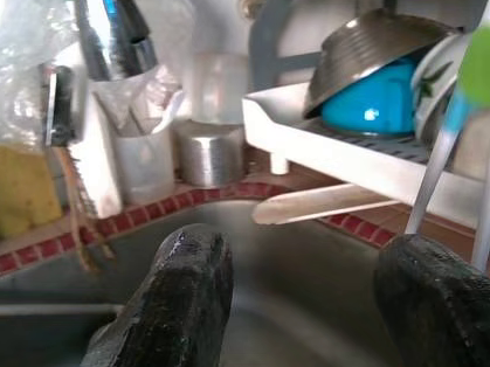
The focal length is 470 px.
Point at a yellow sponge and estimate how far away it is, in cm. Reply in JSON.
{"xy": [15, 184], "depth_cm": 46.6}
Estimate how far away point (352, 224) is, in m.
0.49
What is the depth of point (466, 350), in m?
0.07
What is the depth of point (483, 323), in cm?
6.7
